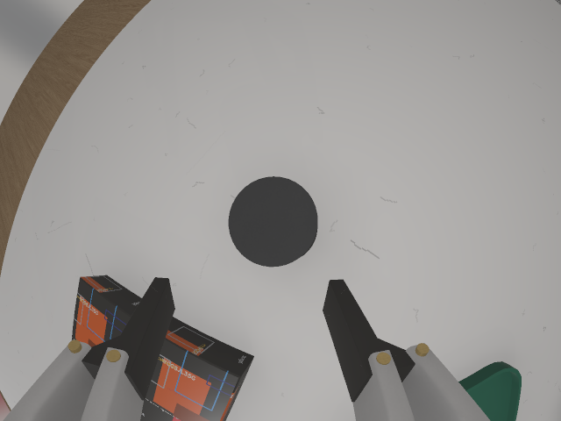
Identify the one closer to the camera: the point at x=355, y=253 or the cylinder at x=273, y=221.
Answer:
the cylinder at x=273, y=221
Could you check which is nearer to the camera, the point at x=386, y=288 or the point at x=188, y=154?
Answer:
the point at x=386, y=288
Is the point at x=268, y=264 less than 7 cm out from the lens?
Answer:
nope
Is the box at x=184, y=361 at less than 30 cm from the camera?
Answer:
yep
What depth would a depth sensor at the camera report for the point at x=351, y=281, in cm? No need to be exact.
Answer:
13 cm
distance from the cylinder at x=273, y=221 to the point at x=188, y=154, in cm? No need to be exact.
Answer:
9 cm
